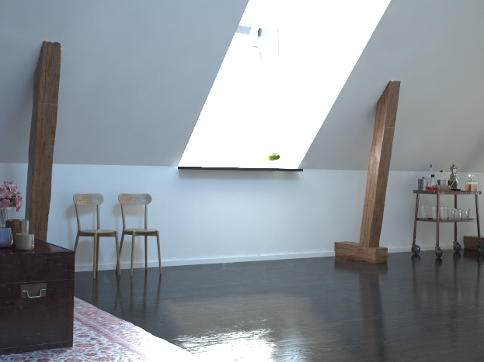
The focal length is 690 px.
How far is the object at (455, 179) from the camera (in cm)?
784.8
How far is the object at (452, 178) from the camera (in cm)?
805.0
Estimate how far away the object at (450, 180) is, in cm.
818.6
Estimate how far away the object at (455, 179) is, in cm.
796.4
